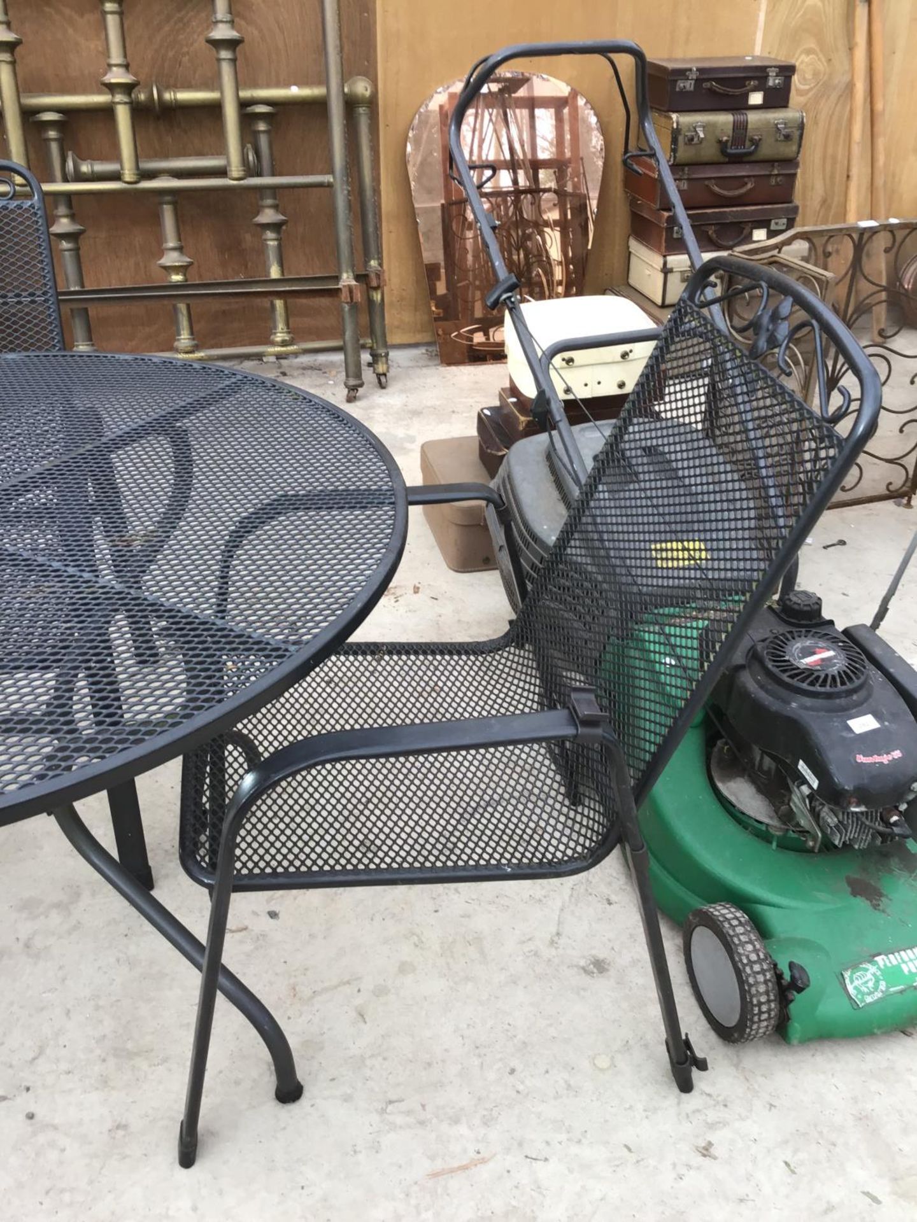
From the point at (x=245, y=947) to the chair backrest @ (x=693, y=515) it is 0.7 meters.
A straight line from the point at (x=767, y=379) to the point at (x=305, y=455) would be 0.5 meters long.
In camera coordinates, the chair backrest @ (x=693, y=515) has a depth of 1.5 meters.
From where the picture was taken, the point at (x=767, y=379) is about 1.5 meters away.
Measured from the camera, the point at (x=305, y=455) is 1.6 meters away.
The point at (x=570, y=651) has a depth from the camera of 1.6 meters.
